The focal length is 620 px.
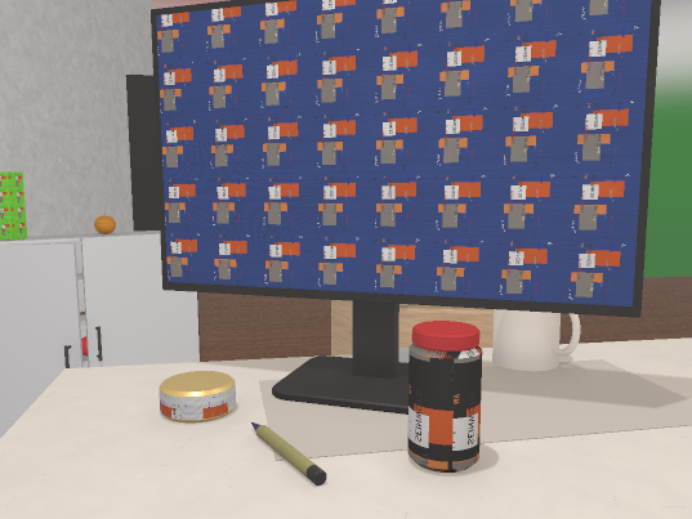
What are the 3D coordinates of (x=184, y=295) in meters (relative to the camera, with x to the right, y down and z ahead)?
(-0.588, 0.132, 2.246)

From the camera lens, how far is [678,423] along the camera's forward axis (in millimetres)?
666

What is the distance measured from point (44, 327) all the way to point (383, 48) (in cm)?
150.2

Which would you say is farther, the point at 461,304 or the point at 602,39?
the point at 461,304

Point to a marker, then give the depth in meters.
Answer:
(291, 455), 0.560 meters

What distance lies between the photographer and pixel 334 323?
6.437ft

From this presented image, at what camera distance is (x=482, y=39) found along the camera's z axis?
2.281 ft

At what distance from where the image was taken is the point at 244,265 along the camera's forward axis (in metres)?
0.82

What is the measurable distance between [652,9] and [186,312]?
1.90 m

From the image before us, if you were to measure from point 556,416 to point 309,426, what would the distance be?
0.893ft

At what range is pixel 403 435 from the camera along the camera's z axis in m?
0.63

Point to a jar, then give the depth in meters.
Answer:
(445, 396), 0.535 meters

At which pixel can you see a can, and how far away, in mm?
[197, 396], 660 mm

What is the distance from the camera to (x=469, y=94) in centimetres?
70.6

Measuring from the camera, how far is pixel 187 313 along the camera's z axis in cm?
225.8

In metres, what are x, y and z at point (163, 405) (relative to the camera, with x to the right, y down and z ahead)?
(-0.202, 0.160, 0.675)

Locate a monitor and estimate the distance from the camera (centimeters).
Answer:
(411, 152), 73.4 centimeters

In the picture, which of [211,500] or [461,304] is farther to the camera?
[461,304]

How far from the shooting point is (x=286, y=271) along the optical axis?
0.80 meters

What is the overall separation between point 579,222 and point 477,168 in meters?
0.13
